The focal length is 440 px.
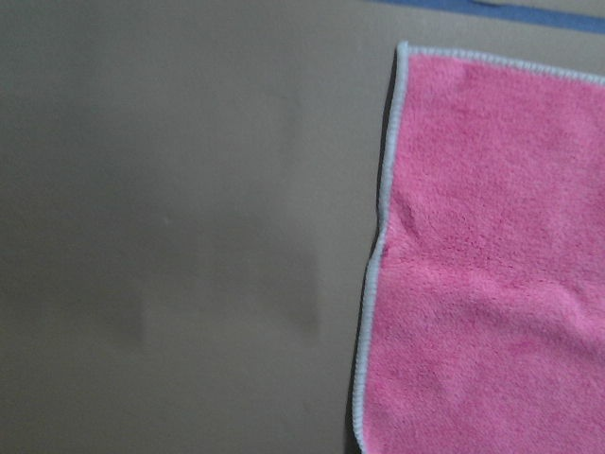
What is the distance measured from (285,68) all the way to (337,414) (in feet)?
0.60

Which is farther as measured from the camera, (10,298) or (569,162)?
(569,162)

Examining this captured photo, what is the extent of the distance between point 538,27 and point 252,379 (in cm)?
24.8

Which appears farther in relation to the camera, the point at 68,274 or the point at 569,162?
the point at 569,162

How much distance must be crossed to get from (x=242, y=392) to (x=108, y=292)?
8.5 cm

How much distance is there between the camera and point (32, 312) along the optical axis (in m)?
0.22

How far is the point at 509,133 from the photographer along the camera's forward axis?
24.1 centimetres

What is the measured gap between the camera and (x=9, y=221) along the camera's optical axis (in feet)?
0.72

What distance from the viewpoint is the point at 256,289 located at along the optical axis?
22.7 cm

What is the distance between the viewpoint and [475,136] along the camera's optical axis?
0.24 meters

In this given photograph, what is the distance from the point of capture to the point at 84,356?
220mm

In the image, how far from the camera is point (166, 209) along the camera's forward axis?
0.23m

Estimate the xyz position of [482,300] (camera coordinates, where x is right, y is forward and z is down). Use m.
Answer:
(0.094, 0.231, 0.037)

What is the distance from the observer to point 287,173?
0.23 meters

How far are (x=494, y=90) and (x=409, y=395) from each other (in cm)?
17.1

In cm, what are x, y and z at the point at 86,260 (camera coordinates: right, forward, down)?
(-10.9, 22.2, 1.6)

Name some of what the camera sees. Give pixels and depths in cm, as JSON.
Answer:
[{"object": "hem", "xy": [378, 256], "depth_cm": 23.1}]
